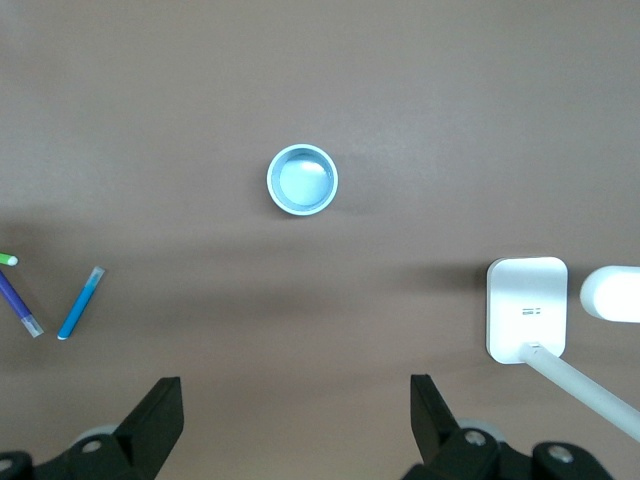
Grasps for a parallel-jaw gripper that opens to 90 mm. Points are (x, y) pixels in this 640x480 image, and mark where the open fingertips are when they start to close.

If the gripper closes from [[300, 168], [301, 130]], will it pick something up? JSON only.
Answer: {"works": true}

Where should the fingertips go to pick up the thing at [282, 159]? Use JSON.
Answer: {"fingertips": [[298, 199], [298, 221]]}

